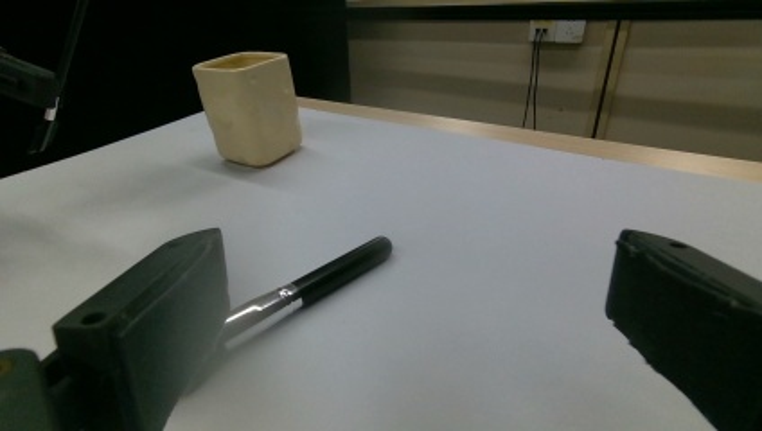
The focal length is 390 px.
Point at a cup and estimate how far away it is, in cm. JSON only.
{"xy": [245, 83], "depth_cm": 38.4}
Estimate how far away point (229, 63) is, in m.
0.443
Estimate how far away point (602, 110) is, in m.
1.326
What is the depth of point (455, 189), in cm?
36.2
